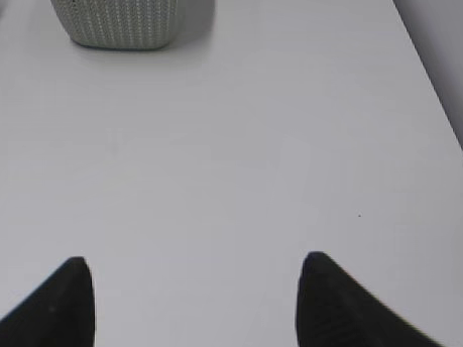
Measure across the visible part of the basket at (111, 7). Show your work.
Actual size ≈ 12.7 cm
Edge pixels: (53, 8), (183, 8)
Size in pixels = 183 - 53 = 130 px
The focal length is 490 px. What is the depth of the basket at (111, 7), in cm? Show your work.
Depth = focal length · actual size / size in pixels = 490 · 12.7 / 130 = 47.9 cm
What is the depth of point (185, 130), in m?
0.46
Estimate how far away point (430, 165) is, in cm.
43.5
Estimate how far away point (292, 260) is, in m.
0.38
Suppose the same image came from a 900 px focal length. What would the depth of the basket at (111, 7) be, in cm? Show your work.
Depth = focal length · actual size / size in pixels = 900 · 12.7 / 130 = 87.9 cm
